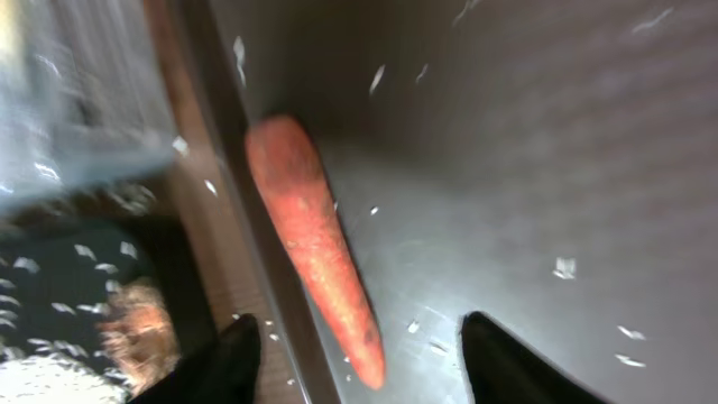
Q1. For a straight-on approach to the orange carrot seen at (285, 164), what lateral and vertical repositioning does the gripper need first?
(a) right by 2.9 centimetres; up by 2.3 centimetres (b) left by 2.9 centimetres; up by 2.3 centimetres (c) left by 2.9 centimetres; down by 2.3 centimetres (d) right by 2.9 centimetres; down by 2.3 centimetres
A1. (b) left by 2.9 centimetres; up by 2.3 centimetres

Q2. What advance is still needed to bring the fingertips level with the orange carrot seen at (285, 164)?
(a) 6.4 centimetres (b) 13.4 centimetres
A2. (a) 6.4 centimetres

